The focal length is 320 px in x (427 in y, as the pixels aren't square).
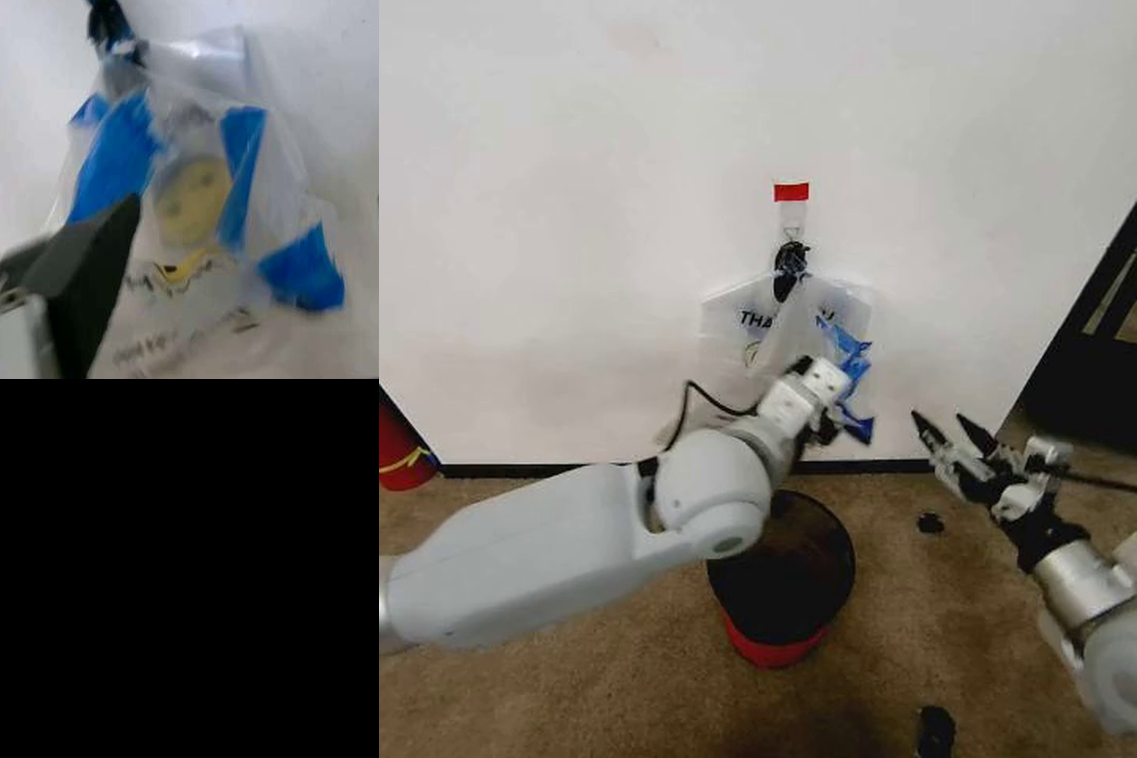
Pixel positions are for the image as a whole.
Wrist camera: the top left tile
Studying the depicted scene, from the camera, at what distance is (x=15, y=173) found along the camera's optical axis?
0.570m

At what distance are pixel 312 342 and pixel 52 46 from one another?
512mm

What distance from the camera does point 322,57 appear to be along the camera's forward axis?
330mm

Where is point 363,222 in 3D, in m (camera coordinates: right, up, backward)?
(0.226, -0.032, -0.389)

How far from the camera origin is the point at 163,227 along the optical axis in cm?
45.0

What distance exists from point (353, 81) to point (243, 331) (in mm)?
358

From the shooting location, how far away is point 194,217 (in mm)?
443

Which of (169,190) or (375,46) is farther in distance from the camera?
(169,190)

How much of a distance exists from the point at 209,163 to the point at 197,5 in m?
0.146

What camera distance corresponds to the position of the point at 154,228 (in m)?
0.452

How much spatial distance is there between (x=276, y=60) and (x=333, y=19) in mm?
65

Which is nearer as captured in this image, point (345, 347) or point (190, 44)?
point (190, 44)

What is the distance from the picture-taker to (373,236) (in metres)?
0.393

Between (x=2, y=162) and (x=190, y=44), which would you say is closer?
(x=190, y=44)

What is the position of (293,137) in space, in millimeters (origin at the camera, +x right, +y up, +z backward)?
(126, 47, -374)

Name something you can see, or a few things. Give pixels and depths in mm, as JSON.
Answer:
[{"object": "garbage bag", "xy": [200, 209], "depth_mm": 442}]

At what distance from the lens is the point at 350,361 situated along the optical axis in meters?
0.498

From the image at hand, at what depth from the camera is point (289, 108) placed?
1.185ft
